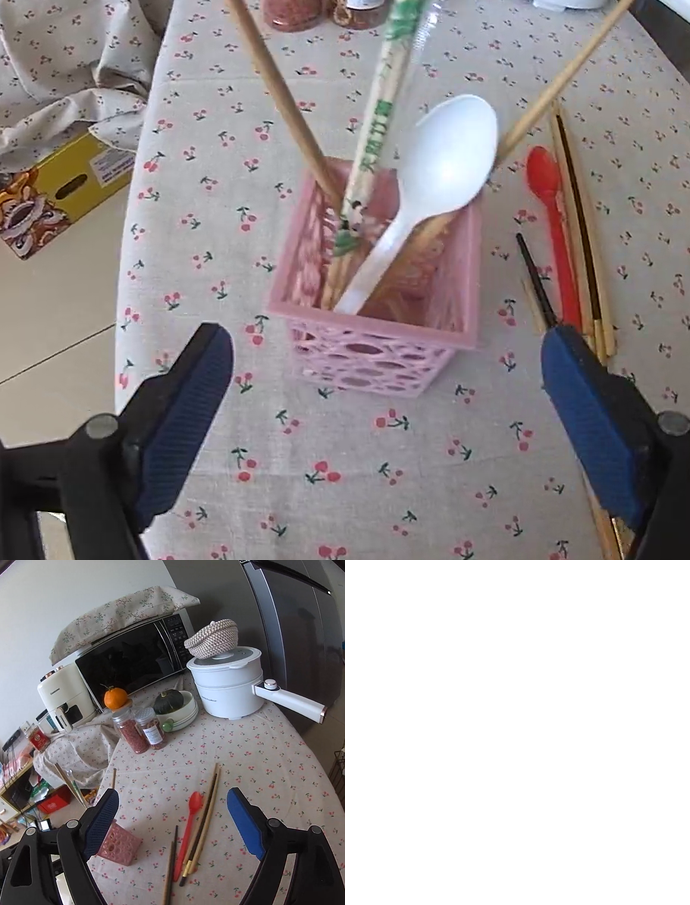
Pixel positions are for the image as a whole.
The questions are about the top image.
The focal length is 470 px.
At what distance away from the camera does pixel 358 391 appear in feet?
0.827

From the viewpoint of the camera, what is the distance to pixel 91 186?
2.033 feet

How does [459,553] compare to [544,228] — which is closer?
[459,553]

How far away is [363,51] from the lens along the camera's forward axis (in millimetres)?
385

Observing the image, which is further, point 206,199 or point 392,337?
point 206,199

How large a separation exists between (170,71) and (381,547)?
15.23 inches

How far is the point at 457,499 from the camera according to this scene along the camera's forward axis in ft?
0.736

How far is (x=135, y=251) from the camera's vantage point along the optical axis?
11.15 inches

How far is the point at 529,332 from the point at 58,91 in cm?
60.6

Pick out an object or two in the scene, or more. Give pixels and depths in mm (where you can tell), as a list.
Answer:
- red spoon (551, 202): 313 mm
- pink perforated holder (379, 305)
- cherry-print tablecloth (376, 528): 216 mm
- white plastic spoon (444, 168): 179 mm

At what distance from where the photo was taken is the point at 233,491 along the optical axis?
8.70 inches

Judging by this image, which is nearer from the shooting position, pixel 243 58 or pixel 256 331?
pixel 256 331

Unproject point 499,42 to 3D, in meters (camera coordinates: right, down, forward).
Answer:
(0.156, -0.239, 0.410)

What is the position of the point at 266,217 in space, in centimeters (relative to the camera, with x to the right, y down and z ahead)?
(-5.2, -4.0, 30.2)

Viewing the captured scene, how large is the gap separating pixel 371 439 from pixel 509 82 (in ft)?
1.082

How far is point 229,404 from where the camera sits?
0.244 meters

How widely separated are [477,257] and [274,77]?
106 millimetres

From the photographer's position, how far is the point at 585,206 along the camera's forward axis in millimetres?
316
